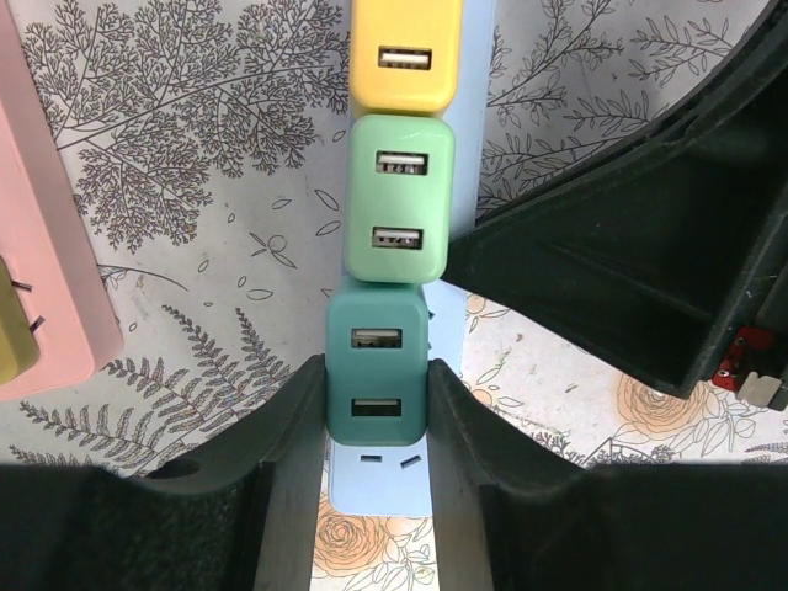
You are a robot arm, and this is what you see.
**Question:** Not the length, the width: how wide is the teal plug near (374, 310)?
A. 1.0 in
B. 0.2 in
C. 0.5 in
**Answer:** A. 1.0 in

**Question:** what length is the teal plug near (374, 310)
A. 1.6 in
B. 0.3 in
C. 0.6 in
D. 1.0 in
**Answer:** A. 1.6 in

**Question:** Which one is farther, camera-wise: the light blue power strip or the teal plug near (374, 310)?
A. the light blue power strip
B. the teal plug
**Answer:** A. the light blue power strip

